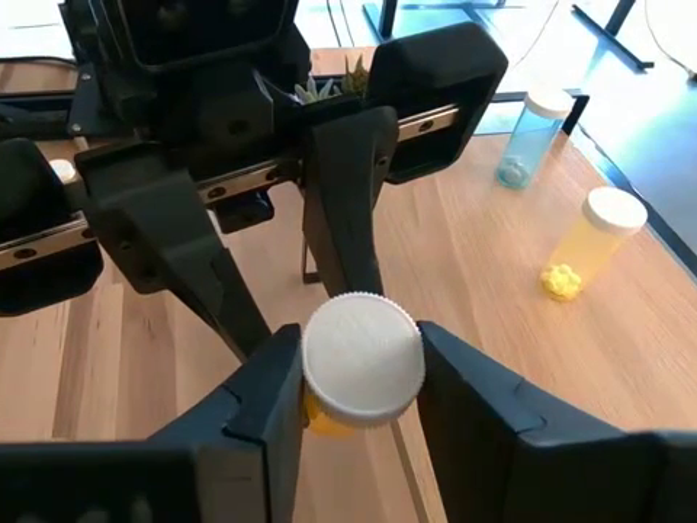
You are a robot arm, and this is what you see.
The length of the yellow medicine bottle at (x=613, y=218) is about 6.3 cm.
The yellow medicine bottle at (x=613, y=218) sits 21.5 cm from the camera.
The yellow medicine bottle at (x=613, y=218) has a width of 2.3 cm.
